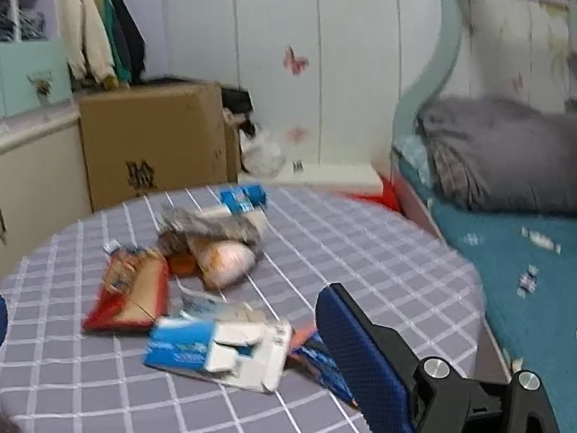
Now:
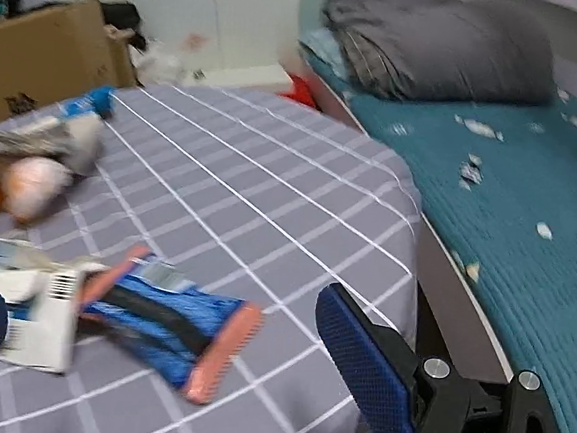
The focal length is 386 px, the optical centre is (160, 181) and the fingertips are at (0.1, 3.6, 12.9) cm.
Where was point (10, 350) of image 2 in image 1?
[230, 376]
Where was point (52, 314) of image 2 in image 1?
[270, 354]
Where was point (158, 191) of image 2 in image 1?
[314, 279]
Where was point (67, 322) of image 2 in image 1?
[281, 359]
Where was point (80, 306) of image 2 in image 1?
[288, 349]
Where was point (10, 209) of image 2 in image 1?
[211, 278]
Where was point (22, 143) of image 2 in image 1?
[221, 228]
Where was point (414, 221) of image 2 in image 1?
[481, 314]
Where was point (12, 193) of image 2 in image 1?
[214, 266]
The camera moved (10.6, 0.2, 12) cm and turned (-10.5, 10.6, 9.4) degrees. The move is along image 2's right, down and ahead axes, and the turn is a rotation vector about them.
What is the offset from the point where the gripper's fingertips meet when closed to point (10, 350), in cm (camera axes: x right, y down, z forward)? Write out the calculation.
In image 1: (230, 376)
Lens distortion: too large to triangulate
Depth: about 18.5 cm
Right of the camera: about -8.2 cm
Down from the camera: about 9.3 cm
Offset = (right, down, depth) - fingertips = (-8.2, 9.3, 18.5) - (0.1, 3.6, 12.9) = (-8.3, 5.7, 5.6) cm
Is that point where the fingertips would close? no
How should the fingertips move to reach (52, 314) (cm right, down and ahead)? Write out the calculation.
In image 1: (270, 354)
Lens distortion: too large to triangulate
Depth: about 18.5 cm
Right of the camera: about -5.6 cm
Down from the camera: about 6.8 cm
Offset = (right, down, depth) - fingertips = (-5.6, 6.8, 18.5) - (0.1, 3.6, 12.9) = (-5.7, 3.2, 5.6) cm
Is that point where the fingertips would close? no
